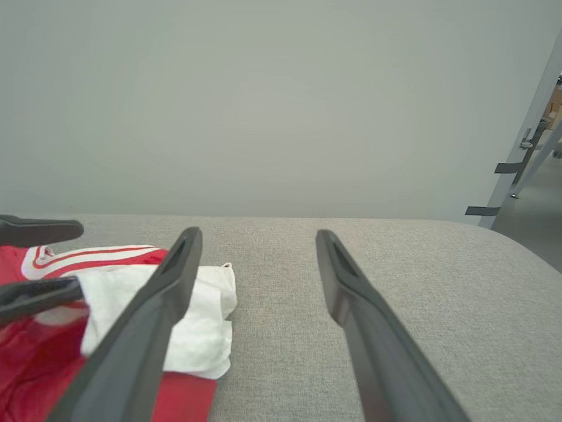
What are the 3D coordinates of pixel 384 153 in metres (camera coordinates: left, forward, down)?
(-0.189, 0.553, -0.106)

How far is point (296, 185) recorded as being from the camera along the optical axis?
583mm

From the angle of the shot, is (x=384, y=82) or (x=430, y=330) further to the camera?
(x=384, y=82)

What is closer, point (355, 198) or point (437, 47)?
point (437, 47)

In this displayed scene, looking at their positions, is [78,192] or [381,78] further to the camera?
[78,192]

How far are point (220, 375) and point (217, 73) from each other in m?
0.454

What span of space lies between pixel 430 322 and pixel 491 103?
0.443 m

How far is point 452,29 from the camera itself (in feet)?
1.497

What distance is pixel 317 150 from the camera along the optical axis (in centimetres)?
54.9

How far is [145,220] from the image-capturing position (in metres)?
0.378

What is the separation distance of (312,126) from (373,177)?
0.513ft

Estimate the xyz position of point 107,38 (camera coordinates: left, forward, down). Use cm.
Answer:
(29.0, 44.5, -29.0)

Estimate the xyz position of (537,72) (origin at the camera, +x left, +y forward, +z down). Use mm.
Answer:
(-412, 491, -223)

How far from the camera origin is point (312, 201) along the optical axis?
0.602 metres

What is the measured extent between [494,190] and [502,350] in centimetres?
46.0

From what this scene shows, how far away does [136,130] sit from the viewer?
52.4 cm

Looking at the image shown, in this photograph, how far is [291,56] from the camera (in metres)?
0.468

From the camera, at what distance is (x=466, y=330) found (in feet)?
0.805

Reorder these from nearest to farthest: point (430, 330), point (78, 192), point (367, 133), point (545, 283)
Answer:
point (430, 330), point (545, 283), point (367, 133), point (78, 192)

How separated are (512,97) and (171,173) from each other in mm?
622

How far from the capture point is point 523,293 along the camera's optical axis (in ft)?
0.970

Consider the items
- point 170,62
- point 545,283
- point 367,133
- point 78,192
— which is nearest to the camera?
point 545,283

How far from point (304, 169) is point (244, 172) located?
117 mm
